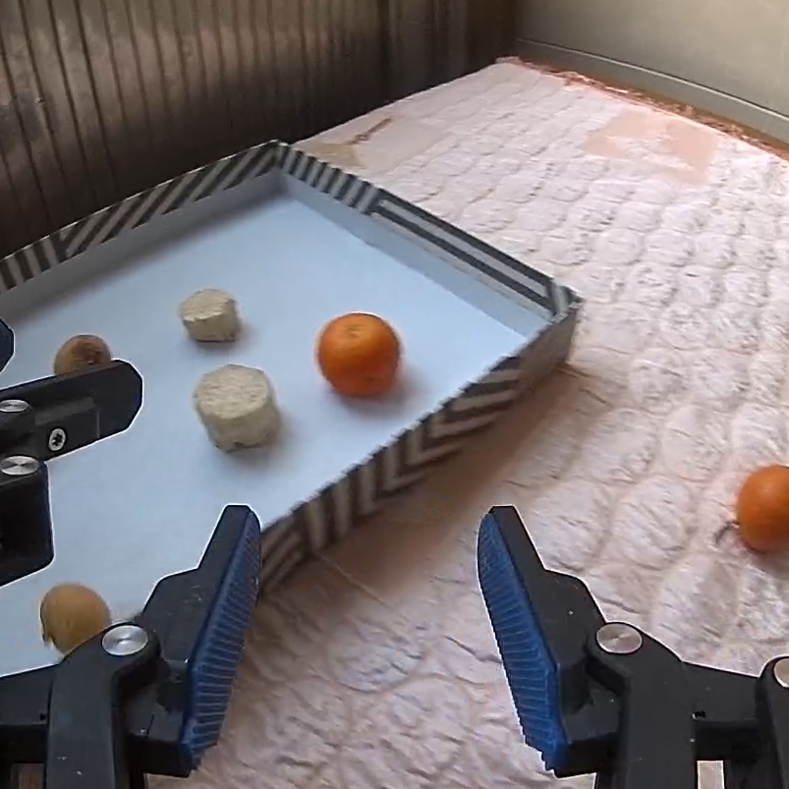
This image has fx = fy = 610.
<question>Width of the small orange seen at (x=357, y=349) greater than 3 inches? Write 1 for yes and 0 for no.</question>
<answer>0</answer>
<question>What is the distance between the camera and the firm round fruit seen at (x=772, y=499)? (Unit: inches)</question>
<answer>Around 6.8 inches</answer>
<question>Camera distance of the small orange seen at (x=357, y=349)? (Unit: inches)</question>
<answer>Around 9.1 inches</answer>
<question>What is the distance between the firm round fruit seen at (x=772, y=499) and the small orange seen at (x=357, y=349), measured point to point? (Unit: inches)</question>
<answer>Around 6.5 inches</answer>
